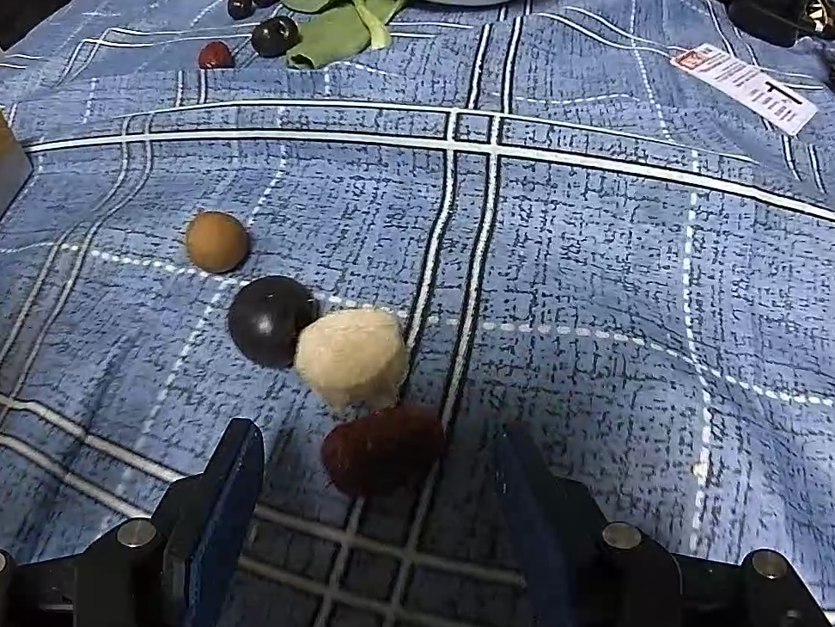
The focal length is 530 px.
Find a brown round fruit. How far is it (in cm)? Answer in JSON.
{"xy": [216, 241], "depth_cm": 17.2}
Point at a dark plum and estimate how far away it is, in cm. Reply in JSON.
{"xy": [268, 320], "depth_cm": 14.8}
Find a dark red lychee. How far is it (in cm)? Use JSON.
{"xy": [382, 451], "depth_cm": 11.9}
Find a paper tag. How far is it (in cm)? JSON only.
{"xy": [747, 87], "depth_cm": 22.4}
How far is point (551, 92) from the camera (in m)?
0.22
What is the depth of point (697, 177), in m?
0.15
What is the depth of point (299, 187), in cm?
20.5
